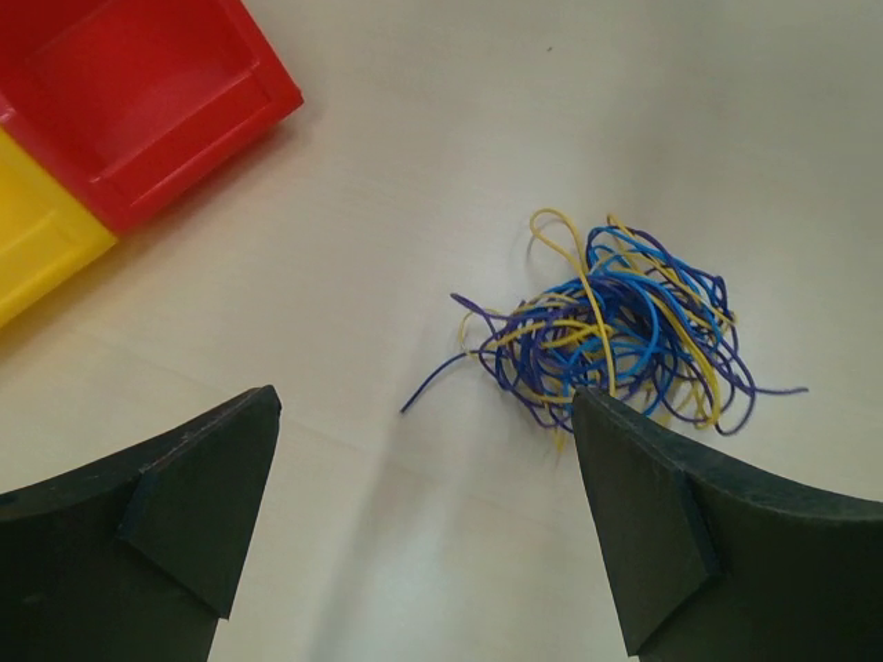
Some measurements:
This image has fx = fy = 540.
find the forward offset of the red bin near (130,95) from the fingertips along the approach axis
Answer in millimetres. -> The red bin near (130,95): 236 mm.
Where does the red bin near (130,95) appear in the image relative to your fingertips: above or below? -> In the image, the red bin near (130,95) is above the fingertips.
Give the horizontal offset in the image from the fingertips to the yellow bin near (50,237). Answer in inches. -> 7 in to the left or so.
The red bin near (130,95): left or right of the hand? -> Easy: left.
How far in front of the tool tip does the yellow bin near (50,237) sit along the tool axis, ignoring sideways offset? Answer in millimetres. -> 119 mm ahead.
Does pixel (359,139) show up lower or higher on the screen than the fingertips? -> In the photo, pixel (359,139) appears higher than the fingertips.
